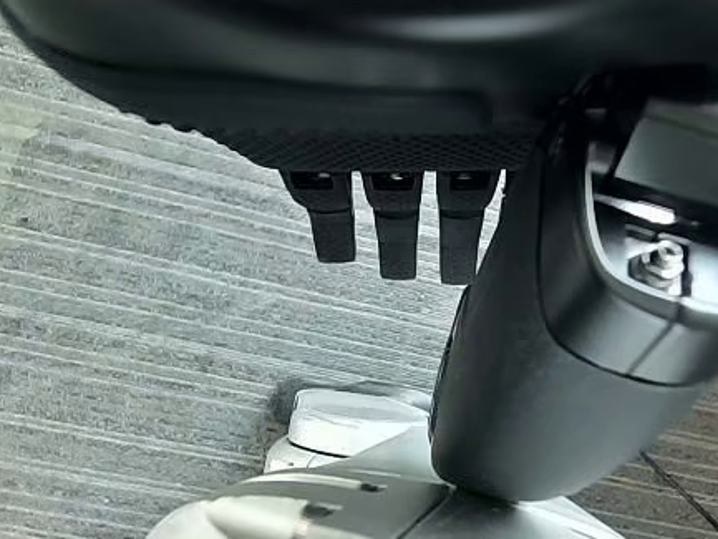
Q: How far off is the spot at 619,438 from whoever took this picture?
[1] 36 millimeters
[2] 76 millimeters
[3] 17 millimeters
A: [2] 76 millimeters
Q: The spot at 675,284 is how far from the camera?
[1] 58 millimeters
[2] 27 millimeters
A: [1] 58 millimeters
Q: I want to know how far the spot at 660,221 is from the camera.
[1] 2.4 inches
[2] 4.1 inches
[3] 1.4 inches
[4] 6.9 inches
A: [1] 2.4 inches
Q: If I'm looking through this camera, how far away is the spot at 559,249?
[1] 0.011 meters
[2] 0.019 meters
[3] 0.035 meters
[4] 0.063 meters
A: [4] 0.063 meters
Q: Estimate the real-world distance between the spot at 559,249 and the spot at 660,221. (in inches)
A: 0.5 inches
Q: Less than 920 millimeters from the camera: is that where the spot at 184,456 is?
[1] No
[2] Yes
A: [2] Yes
